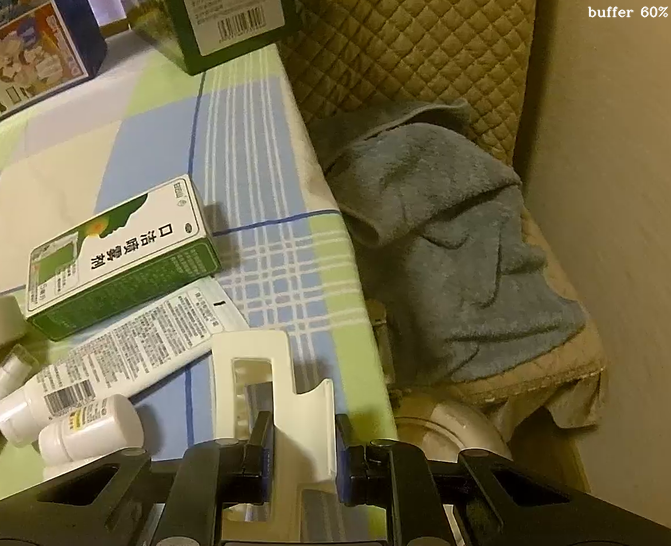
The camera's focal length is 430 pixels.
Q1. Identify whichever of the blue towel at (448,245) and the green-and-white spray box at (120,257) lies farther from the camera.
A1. That would be the blue towel.

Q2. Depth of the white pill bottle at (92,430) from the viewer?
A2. About 154 mm from the camera.

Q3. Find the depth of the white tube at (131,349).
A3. I'd estimate 198 mm.

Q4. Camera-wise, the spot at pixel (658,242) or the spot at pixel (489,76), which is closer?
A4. The spot at pixel (658,242), it seems.

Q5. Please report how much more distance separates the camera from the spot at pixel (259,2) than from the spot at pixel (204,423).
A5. 173 mm, approximately.

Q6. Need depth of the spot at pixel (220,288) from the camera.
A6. Looks like 225 mm.

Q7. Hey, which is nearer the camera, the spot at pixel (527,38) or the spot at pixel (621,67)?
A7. The nearer one is the spot at pixel (621,67).

